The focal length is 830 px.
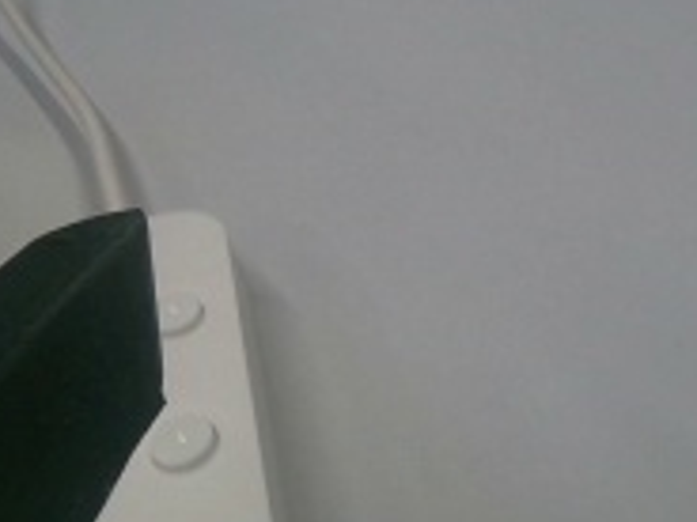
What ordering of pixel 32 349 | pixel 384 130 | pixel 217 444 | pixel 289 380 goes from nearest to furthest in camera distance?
pixel 32 349, pixel 217 444, pixel 289 380, pixel 384 130

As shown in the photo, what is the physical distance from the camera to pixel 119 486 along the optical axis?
0.621 feet

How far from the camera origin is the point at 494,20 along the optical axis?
403 mm

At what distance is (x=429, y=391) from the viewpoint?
0.24m

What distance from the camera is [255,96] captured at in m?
0.37

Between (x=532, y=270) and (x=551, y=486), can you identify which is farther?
(x=532, y=270)

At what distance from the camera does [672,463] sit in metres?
0.21

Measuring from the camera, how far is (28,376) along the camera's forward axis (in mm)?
71

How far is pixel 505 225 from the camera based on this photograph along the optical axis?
0.941 ft

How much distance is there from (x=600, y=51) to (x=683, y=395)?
0.659ft

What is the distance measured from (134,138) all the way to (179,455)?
0.20 m

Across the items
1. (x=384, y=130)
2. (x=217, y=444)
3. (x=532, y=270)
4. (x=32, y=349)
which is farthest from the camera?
(x=384, y=130)

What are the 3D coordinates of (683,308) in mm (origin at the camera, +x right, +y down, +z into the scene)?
(104, 15, 249)

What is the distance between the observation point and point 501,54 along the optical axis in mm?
376

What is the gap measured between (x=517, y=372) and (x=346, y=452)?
54 millimetres

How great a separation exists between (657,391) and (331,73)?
0.710 feet

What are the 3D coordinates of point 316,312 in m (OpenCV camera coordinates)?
(-0.010, 0.016, 0.266)

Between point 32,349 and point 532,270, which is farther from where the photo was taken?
point 532,270

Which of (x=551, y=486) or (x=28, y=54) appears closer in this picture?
(x=551, y=486)

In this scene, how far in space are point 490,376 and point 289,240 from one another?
91 millimetres

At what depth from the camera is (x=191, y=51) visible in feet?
1.34

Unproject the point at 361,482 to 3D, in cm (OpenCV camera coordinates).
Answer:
(0.4, 5.7, 21.9)

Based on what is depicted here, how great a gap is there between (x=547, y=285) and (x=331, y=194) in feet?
0.30
